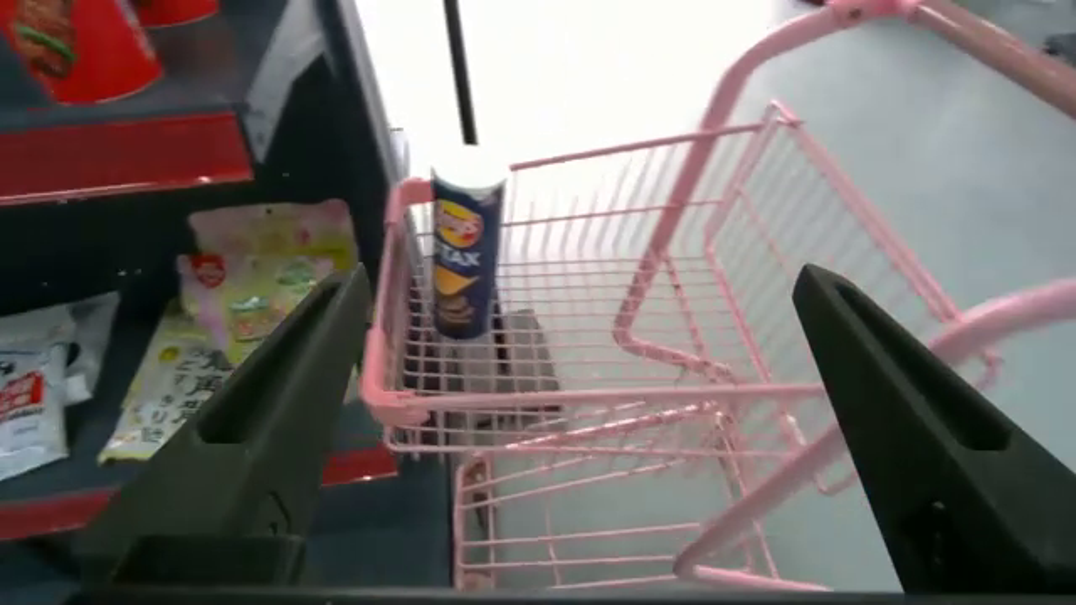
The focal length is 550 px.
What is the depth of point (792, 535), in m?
1.019
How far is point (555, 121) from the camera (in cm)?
213.8
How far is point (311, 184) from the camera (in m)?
0.609
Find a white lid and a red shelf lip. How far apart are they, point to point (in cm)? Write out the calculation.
White lid: pixel (468, 167), depth ≈ 47.4 cm
Red shelf lip: pixel (88, 160), depth ≈ 33.9 cm
Difference in the image plane ≈ 21.9 cm
Depth difference = 47.4 − 33.9 = 13.5 cm
Distance = √(difference in the image plane² + depth difference²) = √(21.9² + 13.5²) = 25.7 cm
